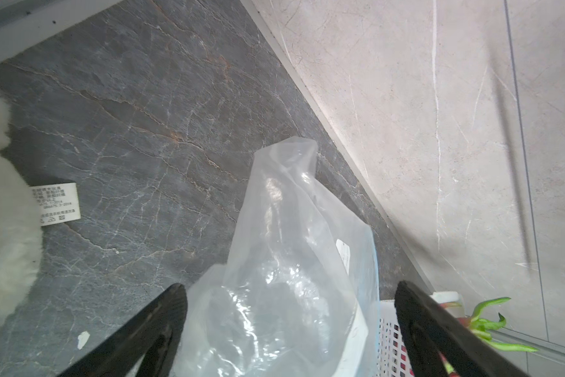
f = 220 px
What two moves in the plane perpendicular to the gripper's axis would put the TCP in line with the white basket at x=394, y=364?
Go 0.156 metres to the right and 0.301 metres down.
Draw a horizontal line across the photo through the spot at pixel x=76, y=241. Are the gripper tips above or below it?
The gripper tips appear below the spot at pixel x=76, y=241 in the photo.
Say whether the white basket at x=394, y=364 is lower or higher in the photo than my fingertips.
The white basket at x=394, y=364 is lower in the photo.
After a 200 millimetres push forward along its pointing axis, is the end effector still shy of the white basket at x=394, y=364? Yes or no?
No.
